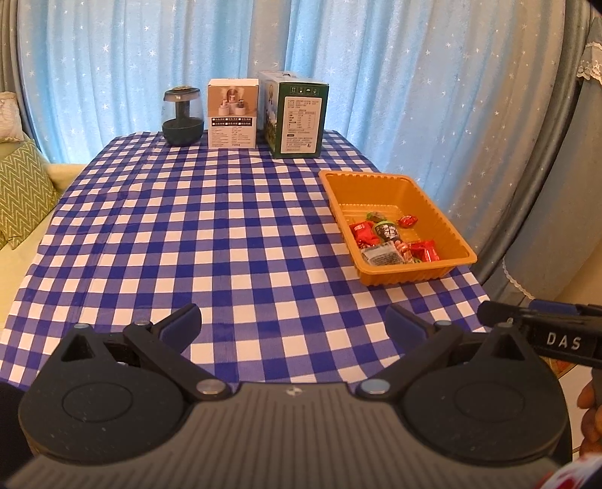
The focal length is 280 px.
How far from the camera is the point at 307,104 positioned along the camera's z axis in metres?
0.64

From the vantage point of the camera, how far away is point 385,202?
23.27 inches

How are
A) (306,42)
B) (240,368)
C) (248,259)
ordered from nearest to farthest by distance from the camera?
(240,368) < (248,259) < (306,42)

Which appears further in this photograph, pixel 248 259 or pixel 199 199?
pixel 199 199

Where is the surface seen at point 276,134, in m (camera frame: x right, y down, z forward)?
(-0.042, -0.257, 0.670)

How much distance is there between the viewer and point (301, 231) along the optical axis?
1.641ft

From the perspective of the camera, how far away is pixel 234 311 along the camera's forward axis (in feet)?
1.17

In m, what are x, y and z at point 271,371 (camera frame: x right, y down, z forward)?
(-0.025, 0.154, 0.297)

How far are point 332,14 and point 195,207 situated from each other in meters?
0.77

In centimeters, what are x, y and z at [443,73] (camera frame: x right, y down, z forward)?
(54.8, -60.1, 78.9)

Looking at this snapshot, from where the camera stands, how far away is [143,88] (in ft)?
2.95

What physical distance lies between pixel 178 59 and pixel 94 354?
108.7cm

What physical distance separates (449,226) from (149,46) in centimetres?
113.8

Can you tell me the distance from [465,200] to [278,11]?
1157 mm

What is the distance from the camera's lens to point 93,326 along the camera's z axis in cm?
29.6

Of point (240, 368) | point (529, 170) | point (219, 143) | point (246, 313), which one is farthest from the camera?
point (529, 170)

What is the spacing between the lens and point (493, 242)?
1191mm

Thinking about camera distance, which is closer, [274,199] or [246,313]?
[246,313]

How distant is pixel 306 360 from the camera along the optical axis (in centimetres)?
31.1

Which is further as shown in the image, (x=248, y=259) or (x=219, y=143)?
(x=219, y=143)

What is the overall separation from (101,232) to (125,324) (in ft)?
0.73

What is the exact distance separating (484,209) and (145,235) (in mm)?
1366

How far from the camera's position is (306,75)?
2.939 feet
